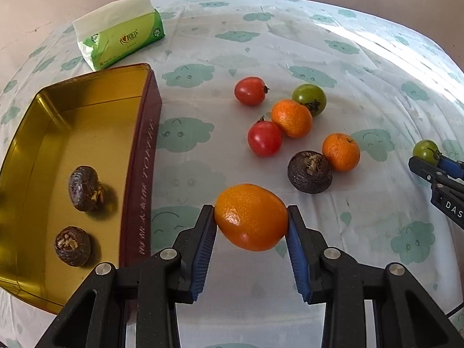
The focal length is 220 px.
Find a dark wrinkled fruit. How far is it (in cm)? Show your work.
Pixel: (309, 172)
Opposite edges: (309, 150), (309, 193)
Apparent size = 193 - 150 = 43 px
True size: about 3.7 cm
Distance = focal length * true size / apparent size = 220 * 3.7 / 43 = 18.9 cm
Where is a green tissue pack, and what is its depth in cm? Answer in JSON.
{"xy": [124, 26], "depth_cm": 25.4}
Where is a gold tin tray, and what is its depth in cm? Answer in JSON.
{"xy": [99, 119], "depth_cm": 21.9}
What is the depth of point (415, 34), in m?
0.50
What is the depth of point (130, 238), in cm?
11.9
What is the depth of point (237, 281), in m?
0.15
